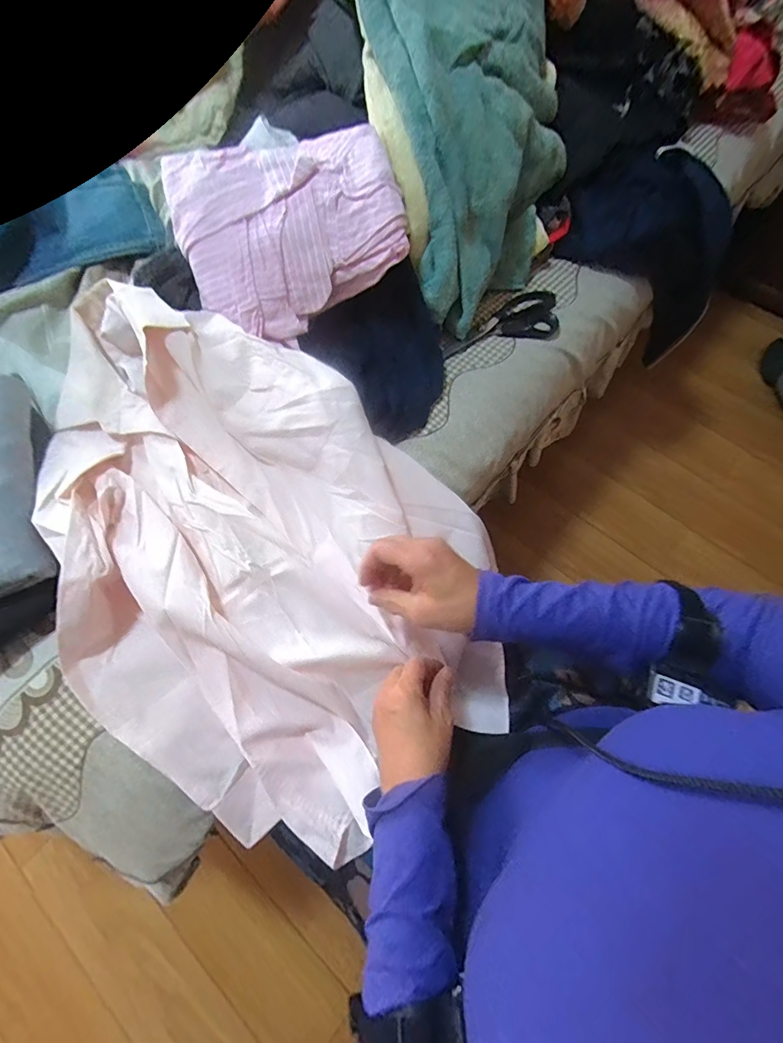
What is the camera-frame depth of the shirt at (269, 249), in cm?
57.9
